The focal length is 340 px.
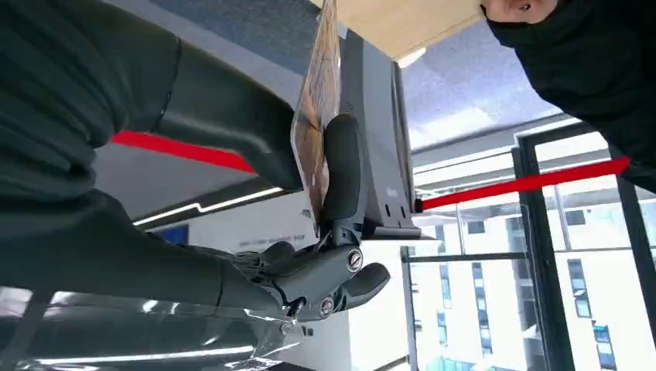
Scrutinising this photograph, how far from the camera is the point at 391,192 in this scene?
1297 mm

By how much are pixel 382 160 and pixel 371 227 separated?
302 mm

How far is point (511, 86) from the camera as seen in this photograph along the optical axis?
235.4cm

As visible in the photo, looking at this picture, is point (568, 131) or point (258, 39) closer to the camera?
point (258, 39)

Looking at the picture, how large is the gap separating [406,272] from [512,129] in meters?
1.971

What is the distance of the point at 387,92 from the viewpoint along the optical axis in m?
1.461

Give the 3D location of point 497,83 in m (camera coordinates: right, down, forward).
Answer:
(1.169, -0.727, 2.297)

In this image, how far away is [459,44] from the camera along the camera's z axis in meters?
1.864

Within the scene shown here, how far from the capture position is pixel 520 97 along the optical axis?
2521mm

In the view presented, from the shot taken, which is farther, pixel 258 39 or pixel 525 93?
pixel 525 93

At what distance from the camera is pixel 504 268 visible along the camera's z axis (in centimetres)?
341.2

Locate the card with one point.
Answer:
(316, 116)

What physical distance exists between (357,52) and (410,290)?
3287 mm

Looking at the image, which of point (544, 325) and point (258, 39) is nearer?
point (258, 39)

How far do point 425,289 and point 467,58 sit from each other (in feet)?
9.142

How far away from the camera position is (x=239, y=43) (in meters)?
1.727

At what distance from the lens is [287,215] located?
12.959 feet

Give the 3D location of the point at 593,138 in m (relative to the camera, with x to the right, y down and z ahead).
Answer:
(2.417, -0.451, 3.020)
